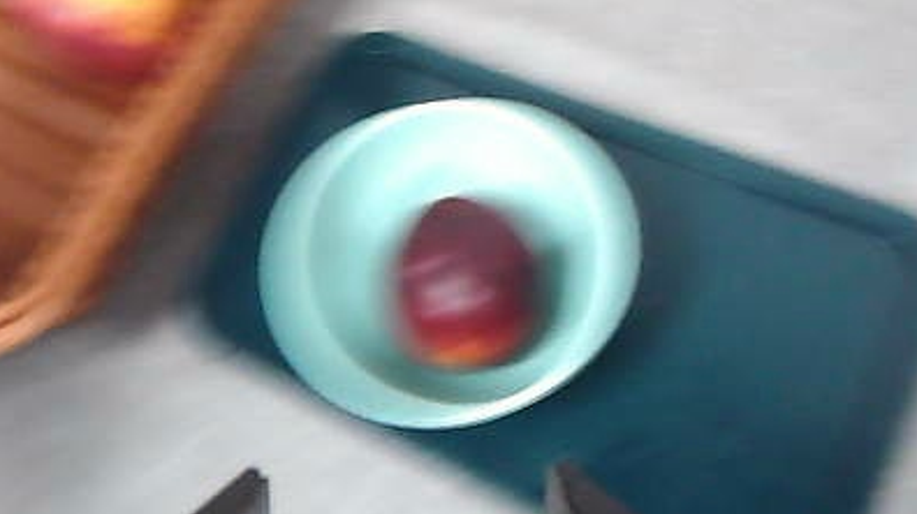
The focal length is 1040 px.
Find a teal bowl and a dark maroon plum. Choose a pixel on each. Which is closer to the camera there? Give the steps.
Teal bowl: pixel (341, 244), depth ~ 39.0 cm
Dark maroon plum: pixel (466, 281), depth ~ 35.1 cm
Compare the depths: 35.1 < 39.0
Closer: dark maroon plum
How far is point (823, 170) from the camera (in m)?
0.403
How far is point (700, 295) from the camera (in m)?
0.393
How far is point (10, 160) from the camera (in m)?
0.476
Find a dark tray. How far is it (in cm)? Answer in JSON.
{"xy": [756, 397], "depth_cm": 37.3}
